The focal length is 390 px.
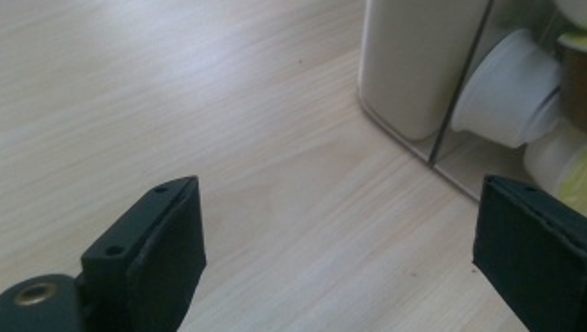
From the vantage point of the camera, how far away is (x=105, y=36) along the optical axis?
0.978ft

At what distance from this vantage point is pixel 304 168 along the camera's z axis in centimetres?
21.3

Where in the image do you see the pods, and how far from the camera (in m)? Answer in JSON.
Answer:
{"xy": [506, 89], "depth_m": 0.158}

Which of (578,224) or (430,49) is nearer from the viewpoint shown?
(578,224)

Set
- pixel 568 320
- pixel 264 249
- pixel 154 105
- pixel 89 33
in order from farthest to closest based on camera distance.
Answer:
1. pixel 89 33
2. pixel 154 105
3. pixel 264 249
4. pixel 568 320

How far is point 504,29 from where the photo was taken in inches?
6.44

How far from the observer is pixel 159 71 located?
270 millimetres

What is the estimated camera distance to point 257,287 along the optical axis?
0.560ft

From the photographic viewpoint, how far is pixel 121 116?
0.241m

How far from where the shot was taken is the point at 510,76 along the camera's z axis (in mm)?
157

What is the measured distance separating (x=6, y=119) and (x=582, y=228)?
284 millimetres

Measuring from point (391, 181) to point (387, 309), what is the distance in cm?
7.0

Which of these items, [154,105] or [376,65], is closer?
[376,65]

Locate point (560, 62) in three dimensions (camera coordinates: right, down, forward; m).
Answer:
(0.107, -0.041, 0.154)

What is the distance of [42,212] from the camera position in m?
0.196

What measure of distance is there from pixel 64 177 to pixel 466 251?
0.208 metres

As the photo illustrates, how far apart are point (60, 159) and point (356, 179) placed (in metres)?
0.163

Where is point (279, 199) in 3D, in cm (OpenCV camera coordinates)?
(-0.7, 1.7, 20.1)
